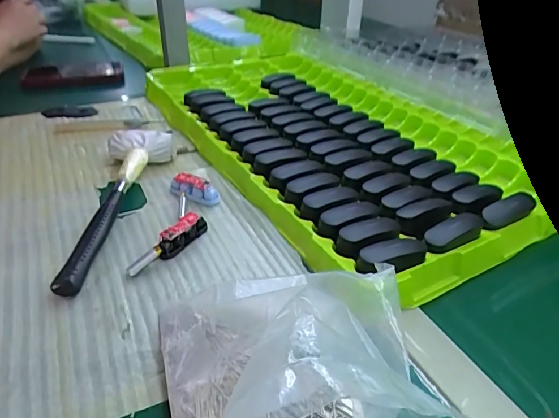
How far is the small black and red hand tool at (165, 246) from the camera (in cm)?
40.7
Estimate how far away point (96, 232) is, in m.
0.434
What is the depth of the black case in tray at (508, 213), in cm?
43.3
